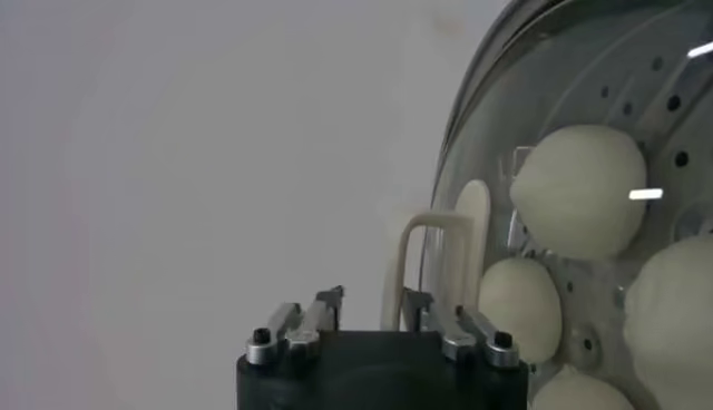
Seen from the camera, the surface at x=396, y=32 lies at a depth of 53.0 cm.
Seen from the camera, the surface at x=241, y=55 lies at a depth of 51.6 cm.
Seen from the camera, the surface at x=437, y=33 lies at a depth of 53.5 cm.
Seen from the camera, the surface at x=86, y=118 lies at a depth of 49.7 cm.
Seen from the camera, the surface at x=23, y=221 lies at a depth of 48.8 cm.
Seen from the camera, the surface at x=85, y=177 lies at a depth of 49.6 cm.
